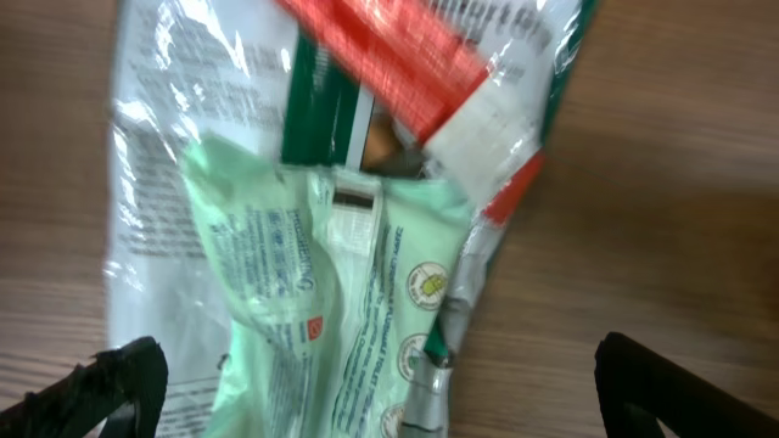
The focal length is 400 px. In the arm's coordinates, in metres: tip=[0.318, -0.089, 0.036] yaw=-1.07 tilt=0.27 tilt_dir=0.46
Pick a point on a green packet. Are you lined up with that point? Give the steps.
Green packet: at (334, 241)
Spot straight below the gripper: (387, 341)
Offset right in the picture ≈ -0.013 m
Offset up in the picture ≈ 0.026 m
Picture right, in the arm's axes = (cos(yaw), sin(yaw)) = (cos(-1.07), sin(-1.07)) = (0.480, -0.877)
Picture up, in the arm's axes = (-sin(yaw), cos(yaw)) = (0.877, 0.480)
Move = offset right × picture right + offset up × picture up = -0.013 × (0.480, -0.877) + 0.026 × (0.877, 0.480) = (0.017, 0.024) m
New position = tip + move = (0.318, -0.089) + (0.017, 0.024) = (0.335, -0.065) m
Length of the move = √(0.017² + 0.024²) = 0.029 m
Lined up (within 0.02 m)? 0.029 ≥ 0.02, so no
